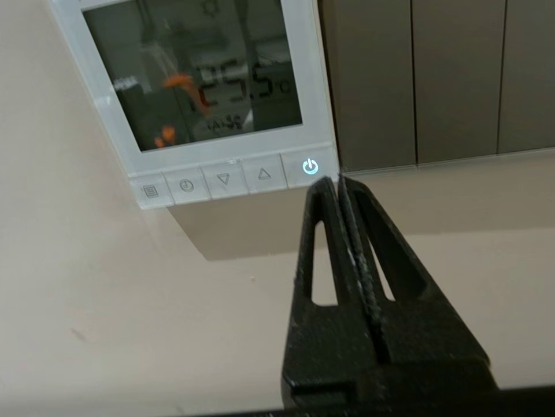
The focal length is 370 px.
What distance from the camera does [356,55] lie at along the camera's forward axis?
4.67 inches

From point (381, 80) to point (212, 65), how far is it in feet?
0.18

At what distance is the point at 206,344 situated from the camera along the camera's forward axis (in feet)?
0.71

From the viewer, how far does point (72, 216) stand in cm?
17.5

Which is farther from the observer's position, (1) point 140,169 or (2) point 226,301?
(2) point 226,301

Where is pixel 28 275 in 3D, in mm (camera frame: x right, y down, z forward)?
(-130, 35, 196)

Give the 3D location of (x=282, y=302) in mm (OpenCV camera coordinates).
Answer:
(3, 49, 194)

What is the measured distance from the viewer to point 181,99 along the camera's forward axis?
129 millimetres

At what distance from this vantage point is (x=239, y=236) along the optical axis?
0.17 m

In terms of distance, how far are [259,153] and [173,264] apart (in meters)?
0.08

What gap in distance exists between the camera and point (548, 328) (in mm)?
191

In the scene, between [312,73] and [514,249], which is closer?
[312,73]

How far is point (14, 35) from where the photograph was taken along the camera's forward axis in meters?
0.14

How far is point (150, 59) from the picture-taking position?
0.403 ft

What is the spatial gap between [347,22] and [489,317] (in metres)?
0.16

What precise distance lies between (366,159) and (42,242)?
15.9 cm

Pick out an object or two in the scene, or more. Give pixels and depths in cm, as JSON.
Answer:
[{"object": "lit power button", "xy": [310, 166], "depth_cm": 13.6}, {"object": "panel", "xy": [315, 104], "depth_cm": 12.5}]
